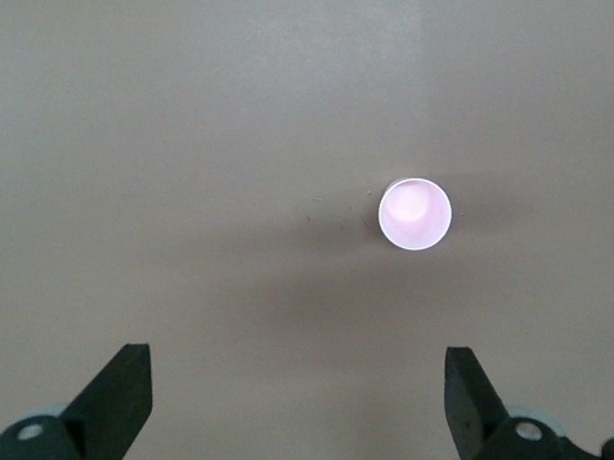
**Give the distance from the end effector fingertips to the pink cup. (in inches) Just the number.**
17.4

